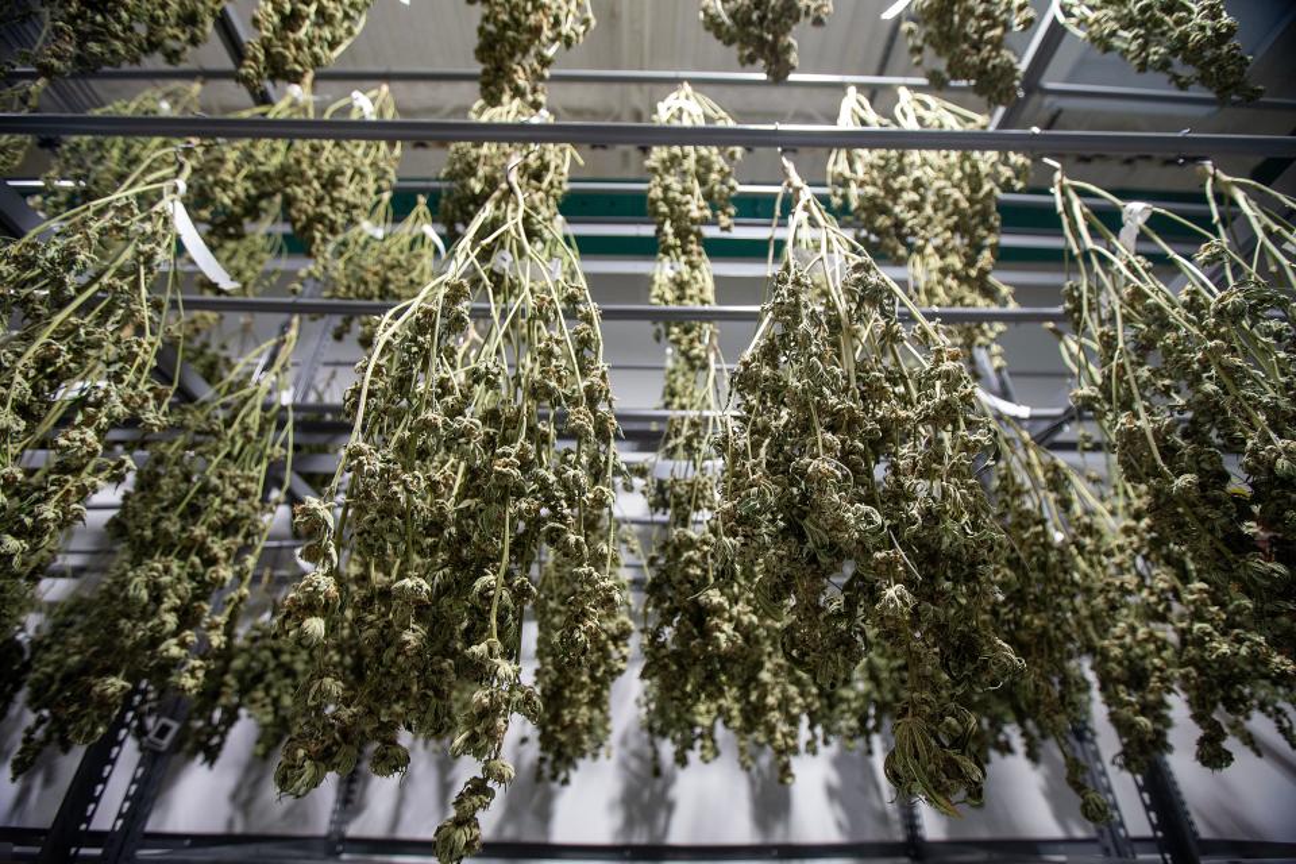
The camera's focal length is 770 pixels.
Q1. Can the hand, opened 5.5 cm, get around the white tag on branch @ column 199, row 249? (Y/N)
A1. Y.

Q2. Tell me the distance from the viewpoint to the white tag on branch @ column 199, row 249. (Unit: centimeters)
A2. 94.6 cm.

